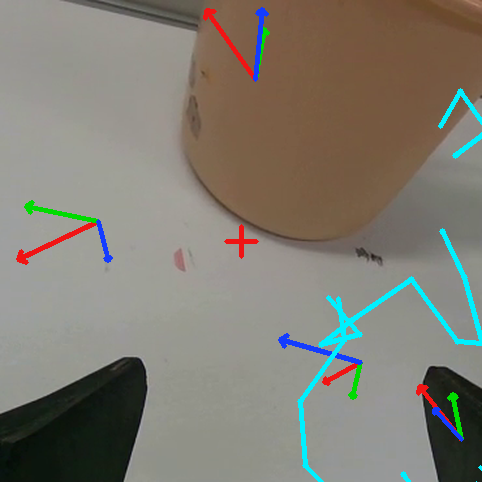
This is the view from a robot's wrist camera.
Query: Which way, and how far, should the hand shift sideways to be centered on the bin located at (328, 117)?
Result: Right: 2 cm.
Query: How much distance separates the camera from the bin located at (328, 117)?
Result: About 33 cm.
